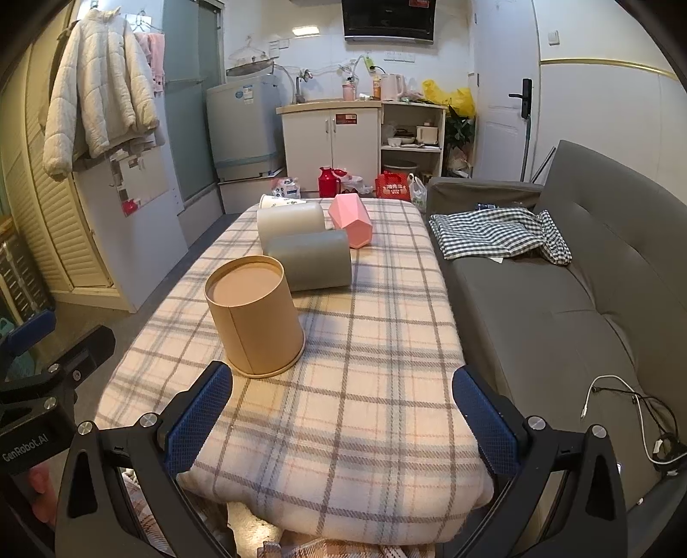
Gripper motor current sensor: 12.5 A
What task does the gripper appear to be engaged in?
The gripper appears to be preparing to handle or arrange the containers on the table.
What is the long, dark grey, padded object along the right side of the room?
A sofa
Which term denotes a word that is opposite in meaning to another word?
An antonym
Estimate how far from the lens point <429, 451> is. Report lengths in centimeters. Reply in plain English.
That's 17.4 cm.
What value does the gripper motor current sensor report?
12.5 A
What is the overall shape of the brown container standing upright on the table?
Roughly cylindrical
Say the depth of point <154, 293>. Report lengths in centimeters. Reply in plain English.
I'd say 119.4 cm.
